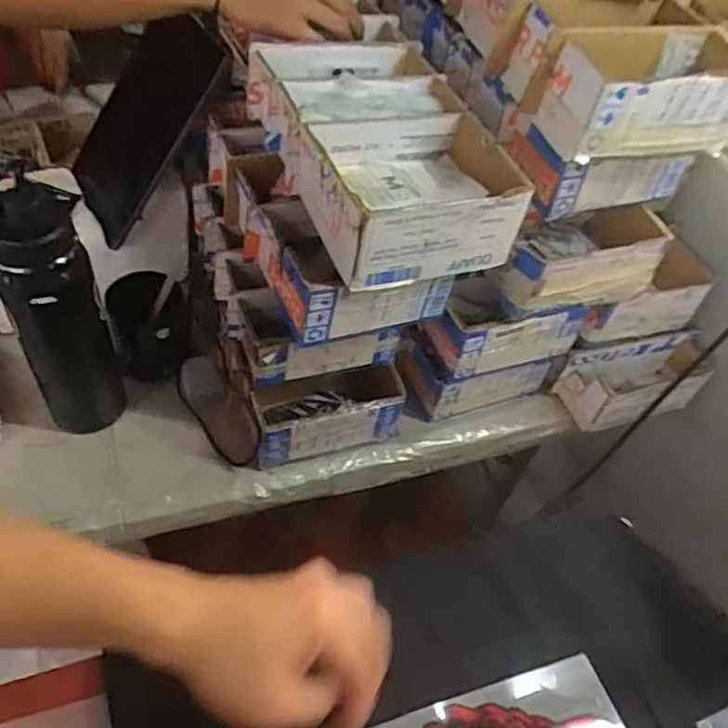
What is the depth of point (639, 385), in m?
0.743
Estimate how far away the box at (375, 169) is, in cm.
58.9
